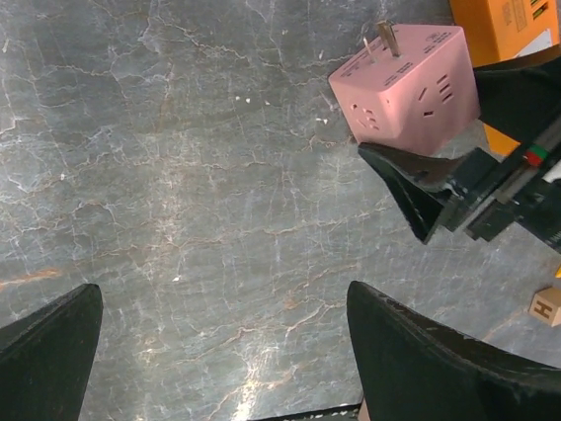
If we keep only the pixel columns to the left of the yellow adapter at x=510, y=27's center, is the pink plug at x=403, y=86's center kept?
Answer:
yes
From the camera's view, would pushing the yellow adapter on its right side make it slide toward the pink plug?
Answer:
yes
